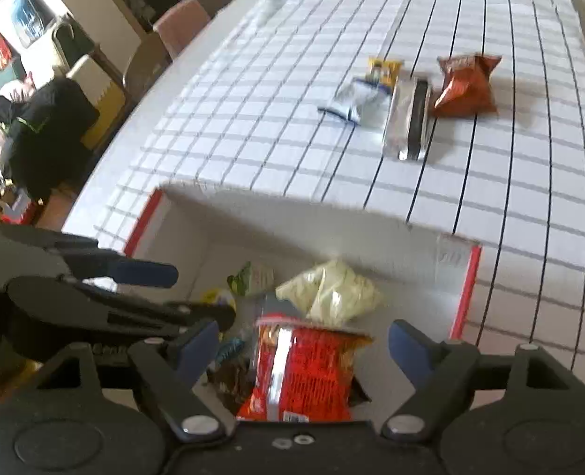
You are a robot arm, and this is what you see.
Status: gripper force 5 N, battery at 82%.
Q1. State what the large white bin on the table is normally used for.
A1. Holding and storing items

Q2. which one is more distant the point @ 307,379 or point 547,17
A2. point 547,17

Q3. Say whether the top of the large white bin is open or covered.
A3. Open

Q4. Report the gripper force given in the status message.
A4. The gripper force is 5 N.

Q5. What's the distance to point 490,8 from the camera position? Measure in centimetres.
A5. 44.2

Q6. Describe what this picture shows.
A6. A black robotic gripper is positioned over an open white bin holding a red package and other small items, with a few more items lying on a white gridded table behind it.

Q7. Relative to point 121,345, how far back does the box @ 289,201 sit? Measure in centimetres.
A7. 13.1

